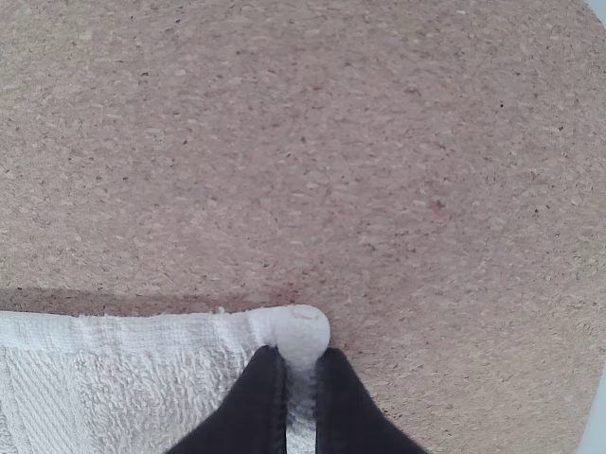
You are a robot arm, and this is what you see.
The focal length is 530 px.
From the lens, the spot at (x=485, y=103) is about 9.6 centimetres away.
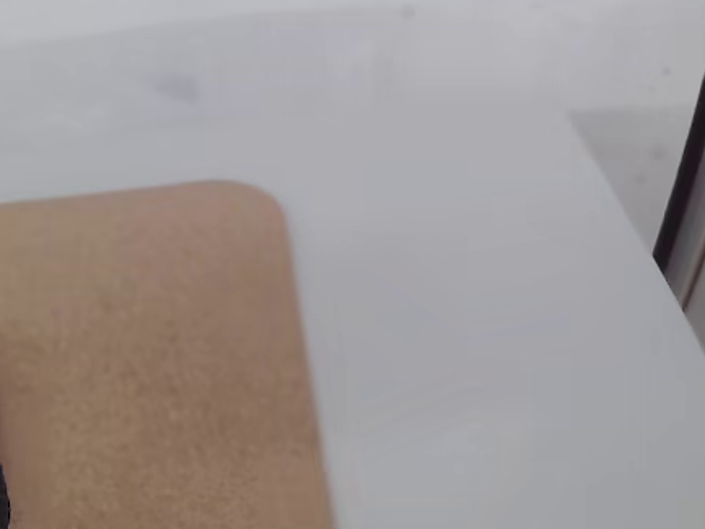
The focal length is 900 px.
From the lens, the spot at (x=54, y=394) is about 37.2 centimetres away.
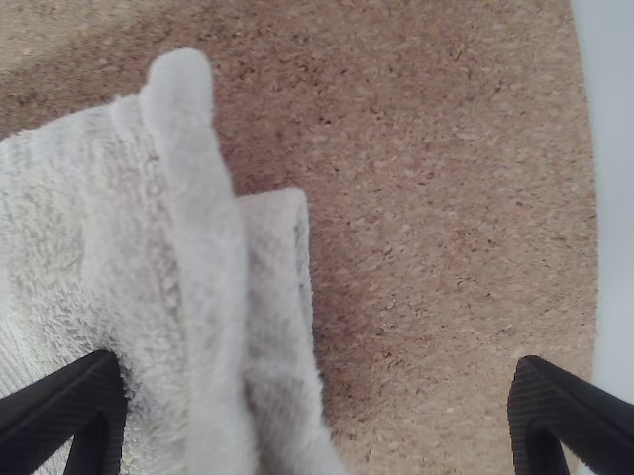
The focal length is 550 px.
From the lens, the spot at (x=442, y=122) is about 11.3 centimetres away.
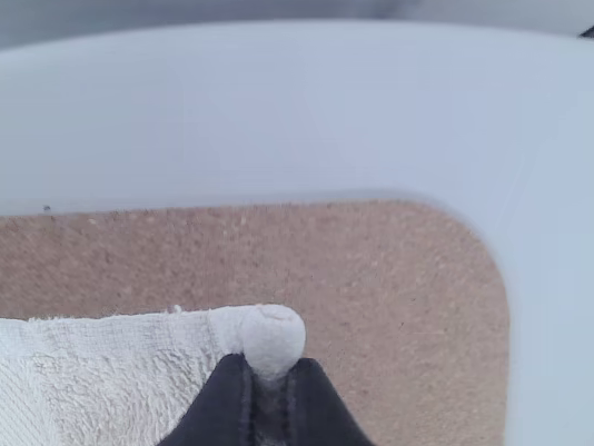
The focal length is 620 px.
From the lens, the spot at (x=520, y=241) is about 19.7 centimetres away.
